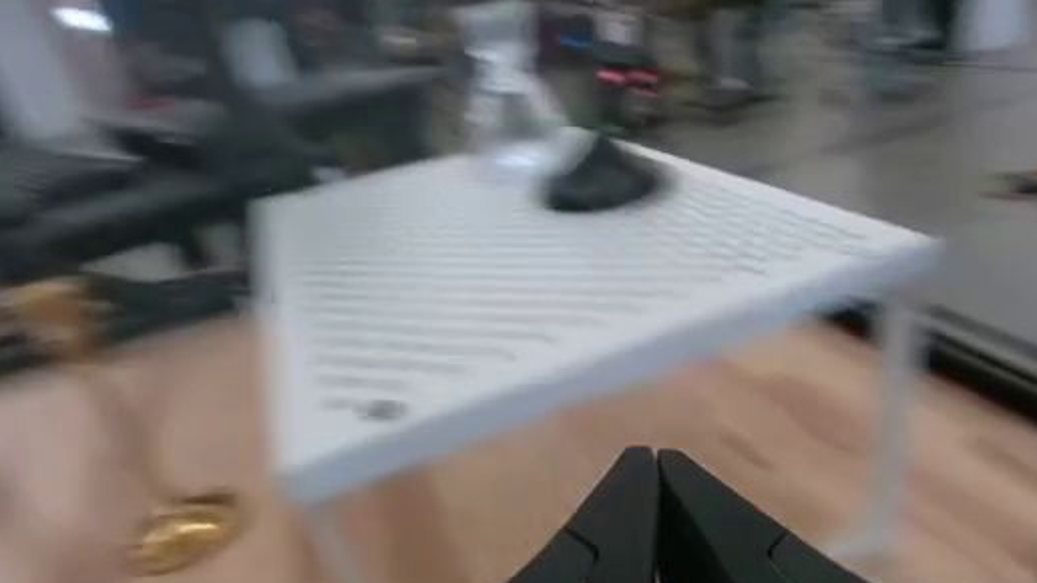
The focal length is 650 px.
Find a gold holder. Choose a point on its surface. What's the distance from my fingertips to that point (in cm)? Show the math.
Where the fingertips would meet: at (658, 476), depth: about 10.9 cm
Gold holder: at (193, 523), depth: about 38.6 cm
Ahead = object depth - fingertip depth = 38.6 - 10.9 = 27.7 cm
Right of the fingertips: about -25.1 cm
Down from the fingertips: about 7.6 cm
Distance = sqrt(ahead^2 + right^2 + down^2) = sqrt(27.7^2 + (-25.1)^2 + 7.6^2) = 38.1 cm
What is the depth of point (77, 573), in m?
0.375
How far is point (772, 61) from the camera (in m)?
4.944
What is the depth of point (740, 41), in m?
4.491
